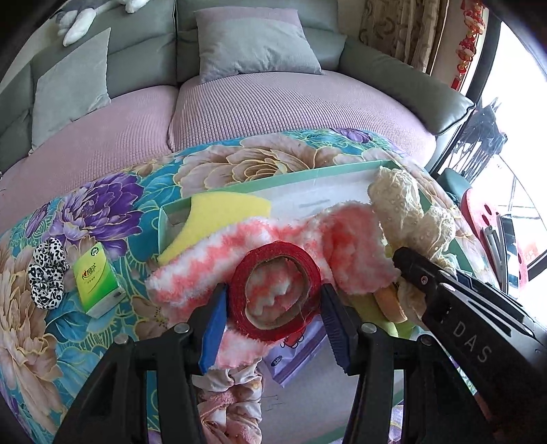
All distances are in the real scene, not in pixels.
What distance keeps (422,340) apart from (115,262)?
9.94 inches

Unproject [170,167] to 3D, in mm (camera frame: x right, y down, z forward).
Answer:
(-138, -92, 250)

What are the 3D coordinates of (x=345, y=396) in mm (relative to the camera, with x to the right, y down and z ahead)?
(58, 129, 124)

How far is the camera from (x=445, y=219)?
104 millimetres

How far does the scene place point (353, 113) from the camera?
0.398 m

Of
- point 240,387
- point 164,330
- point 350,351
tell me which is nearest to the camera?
point 350,351

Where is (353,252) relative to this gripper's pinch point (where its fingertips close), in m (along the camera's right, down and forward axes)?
(0.054, -0.023, 0.001)

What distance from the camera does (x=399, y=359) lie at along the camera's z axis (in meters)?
0.060

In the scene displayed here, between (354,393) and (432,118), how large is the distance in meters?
0.779

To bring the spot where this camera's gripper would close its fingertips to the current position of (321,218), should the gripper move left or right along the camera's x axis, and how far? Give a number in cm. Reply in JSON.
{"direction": "right", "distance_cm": 3.2}

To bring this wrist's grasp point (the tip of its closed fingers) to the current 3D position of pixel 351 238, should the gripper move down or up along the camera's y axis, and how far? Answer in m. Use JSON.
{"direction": "up", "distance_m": 0.032}

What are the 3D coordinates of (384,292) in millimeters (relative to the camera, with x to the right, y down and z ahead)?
(81, 42, 134)

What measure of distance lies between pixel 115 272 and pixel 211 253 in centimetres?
13.2

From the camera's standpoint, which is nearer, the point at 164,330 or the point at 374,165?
the point at 164,330

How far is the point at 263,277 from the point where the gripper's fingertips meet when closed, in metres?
0.021

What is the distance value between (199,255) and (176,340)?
0.167 ft

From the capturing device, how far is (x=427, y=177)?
10.88 inches

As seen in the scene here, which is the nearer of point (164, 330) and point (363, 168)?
point (164, 330)

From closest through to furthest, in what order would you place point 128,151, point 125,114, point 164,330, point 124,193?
1. point 164,330
2. point 124,193
3. point 128,151
4. point 125,114

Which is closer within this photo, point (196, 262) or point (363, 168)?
point (196, 262)

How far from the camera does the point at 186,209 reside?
0.632ft

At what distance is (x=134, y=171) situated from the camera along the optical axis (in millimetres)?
245

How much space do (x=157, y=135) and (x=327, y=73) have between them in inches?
25.03

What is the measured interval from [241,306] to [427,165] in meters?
0.887

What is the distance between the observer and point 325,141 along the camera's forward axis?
11.84 inches

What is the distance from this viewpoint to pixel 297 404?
0.398 ft

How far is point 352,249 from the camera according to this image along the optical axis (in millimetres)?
132
